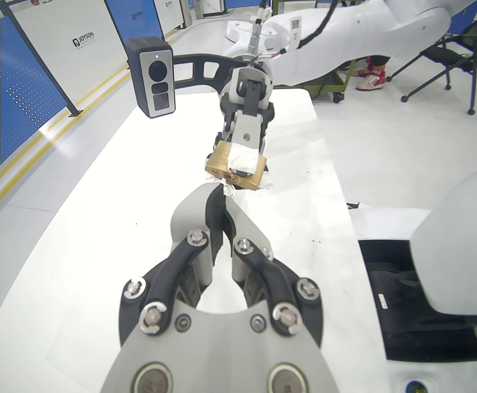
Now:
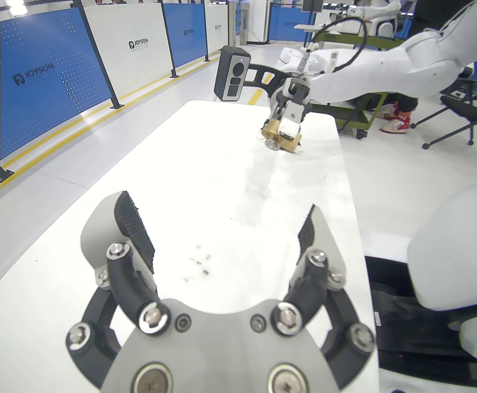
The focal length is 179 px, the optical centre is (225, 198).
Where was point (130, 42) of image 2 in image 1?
[74, 40]
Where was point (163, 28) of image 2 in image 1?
[108, 16]
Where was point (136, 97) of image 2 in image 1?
[94, 98]
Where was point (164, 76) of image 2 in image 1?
[121, 69]
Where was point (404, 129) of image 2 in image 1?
[380, 84]
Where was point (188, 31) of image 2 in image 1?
[137, 15]
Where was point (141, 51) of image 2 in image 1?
[88, 47]
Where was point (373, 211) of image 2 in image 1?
[361, 178]
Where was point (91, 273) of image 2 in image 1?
[55, 354]
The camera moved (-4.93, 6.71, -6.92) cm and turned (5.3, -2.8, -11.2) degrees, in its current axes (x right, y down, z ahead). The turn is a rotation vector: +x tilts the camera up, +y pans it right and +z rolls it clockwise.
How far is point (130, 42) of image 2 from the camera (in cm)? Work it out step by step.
In image 1: (74, 40)
Lens distortion: too large to triangulate
Depth ≈ 210.1 cm
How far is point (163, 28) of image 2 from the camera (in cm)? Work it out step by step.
In image 1: (108, 16)
Lens distortion: too large to triangulate
Depth ≈ 247.7 cm
